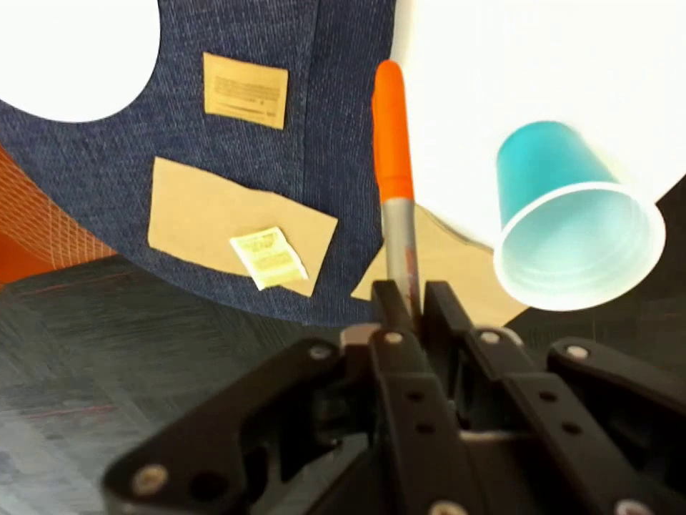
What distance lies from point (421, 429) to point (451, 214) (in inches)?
14.99

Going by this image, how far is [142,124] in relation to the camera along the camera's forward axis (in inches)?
16.55

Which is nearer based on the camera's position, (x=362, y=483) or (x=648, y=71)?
(x=362, y=483)

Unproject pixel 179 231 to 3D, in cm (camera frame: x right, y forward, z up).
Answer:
(-15.4, 48.5, 2.5)

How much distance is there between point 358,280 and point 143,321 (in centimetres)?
137.4

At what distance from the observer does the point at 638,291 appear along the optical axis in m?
1.443

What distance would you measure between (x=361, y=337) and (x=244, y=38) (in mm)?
303

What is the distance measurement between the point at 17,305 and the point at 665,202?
1908 millimetres

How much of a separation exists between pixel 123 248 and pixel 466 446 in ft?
1.583

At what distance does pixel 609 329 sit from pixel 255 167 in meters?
1.412

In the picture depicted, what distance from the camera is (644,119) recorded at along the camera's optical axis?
15.46 inches

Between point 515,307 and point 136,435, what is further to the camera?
point 136,435

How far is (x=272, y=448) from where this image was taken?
0.336 feet

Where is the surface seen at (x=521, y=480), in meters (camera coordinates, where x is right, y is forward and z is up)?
(0.029, 0.087, -0.036)

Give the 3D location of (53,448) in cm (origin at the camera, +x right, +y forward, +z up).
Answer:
(-131.6, 231.1, -86.5)

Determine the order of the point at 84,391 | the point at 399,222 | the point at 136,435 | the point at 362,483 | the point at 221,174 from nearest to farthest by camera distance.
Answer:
the point at 362,483 → the point at 399,222 → the point at 221,174 → the point at 84,391 → the point at 136,435

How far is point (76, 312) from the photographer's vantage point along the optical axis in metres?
1.693

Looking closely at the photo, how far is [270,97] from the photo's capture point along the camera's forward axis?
0.395m

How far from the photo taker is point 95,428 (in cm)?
216.2

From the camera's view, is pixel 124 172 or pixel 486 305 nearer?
pixel 124 172

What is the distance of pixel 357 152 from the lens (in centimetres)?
41.5

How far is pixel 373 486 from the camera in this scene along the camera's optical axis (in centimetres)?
8.5

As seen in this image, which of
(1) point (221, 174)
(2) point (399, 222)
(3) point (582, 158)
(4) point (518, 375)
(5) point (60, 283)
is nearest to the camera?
(4) point (518, 375)
